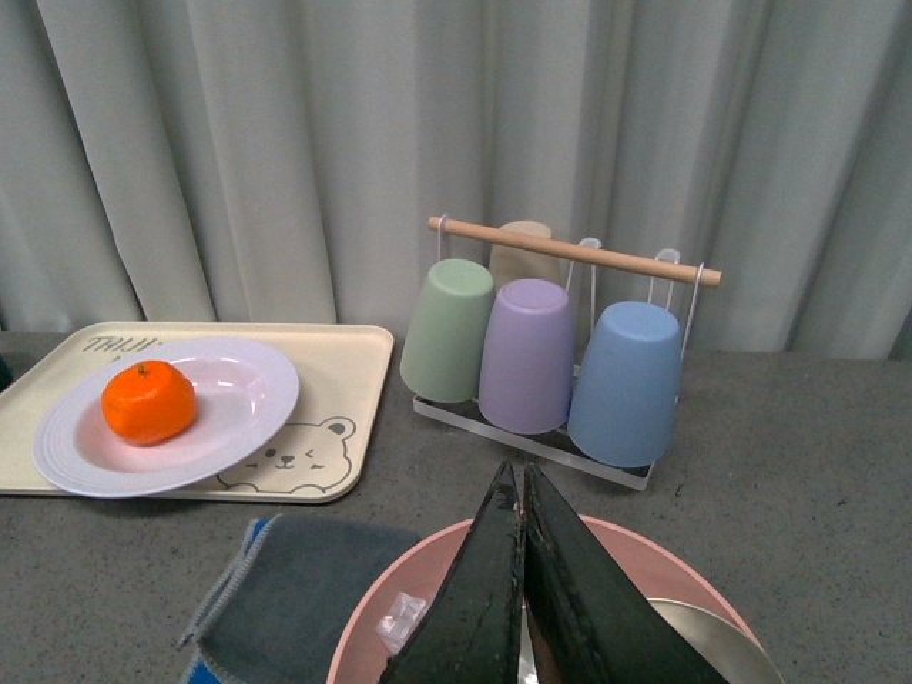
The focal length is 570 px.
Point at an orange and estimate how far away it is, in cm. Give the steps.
Location: (147, 399)
Endpoints: (130, 366), (166, 438)
Apparent span = √((166 - 130)² + (438 - 366)²) = 80 px
Actual span ≈ 7.2 cm
Depth = focal length × actual span / apparent span = 570 × 7.2 / 80 = 51.3 cm
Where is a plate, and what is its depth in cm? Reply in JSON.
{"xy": [245, 381], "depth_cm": 58.3}
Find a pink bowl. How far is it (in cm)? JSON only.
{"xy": [660, 573], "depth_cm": 30.0}
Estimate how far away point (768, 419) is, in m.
0.552
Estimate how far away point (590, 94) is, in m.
0.531
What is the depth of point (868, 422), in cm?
54.7
